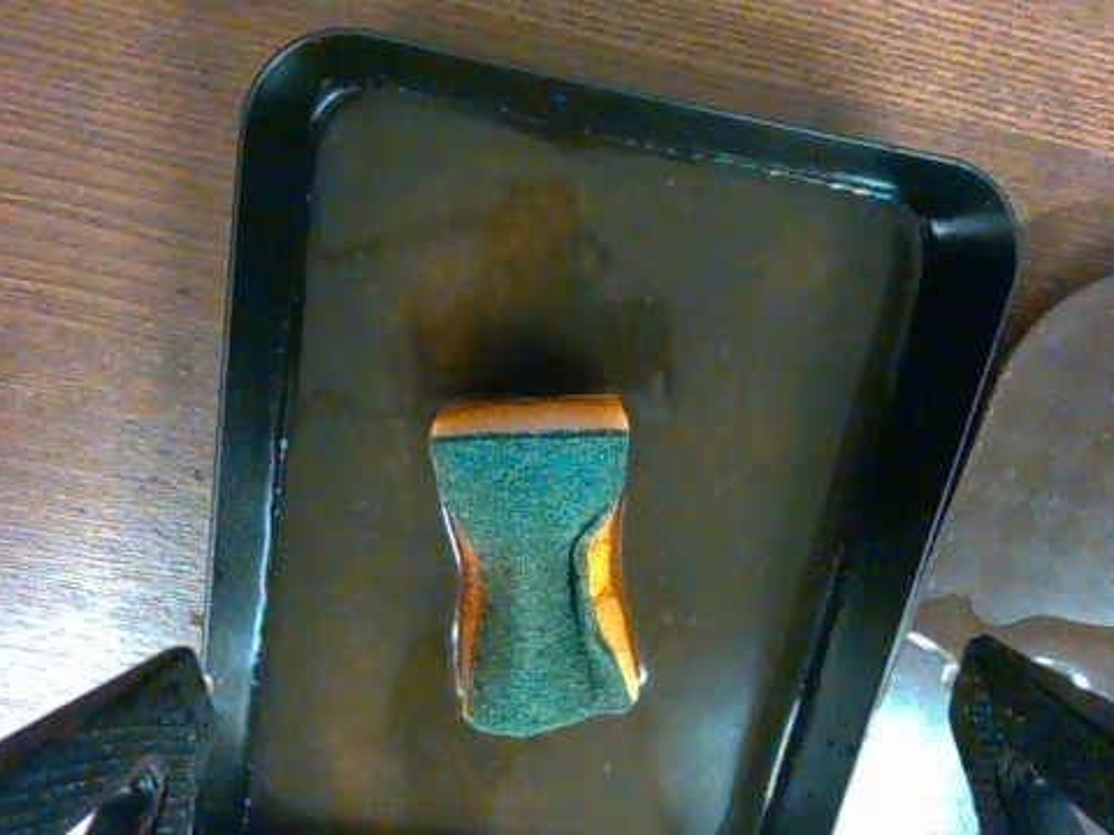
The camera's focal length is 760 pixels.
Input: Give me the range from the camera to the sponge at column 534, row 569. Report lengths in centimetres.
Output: ~21.0 cm
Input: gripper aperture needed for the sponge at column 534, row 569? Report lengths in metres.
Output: ~0.046 m
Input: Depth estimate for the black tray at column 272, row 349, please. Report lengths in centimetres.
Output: ~21.5 cm
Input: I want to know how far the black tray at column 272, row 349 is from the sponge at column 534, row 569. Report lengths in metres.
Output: ~0.098 m
